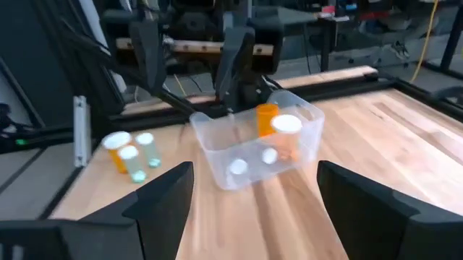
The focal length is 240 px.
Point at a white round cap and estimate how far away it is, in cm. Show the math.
Location: (286, 123)
Edges: (270, 124), (302, 124)
Size in pixels = 302 − 270 = 32 px
True size ≈ 4.8 cm
Distance = focal length × true size / size in pixels = 240 × 4.8 / 32 = 36.0 cm
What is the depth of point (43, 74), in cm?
210.0
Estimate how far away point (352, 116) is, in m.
0.497
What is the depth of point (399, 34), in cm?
286.9
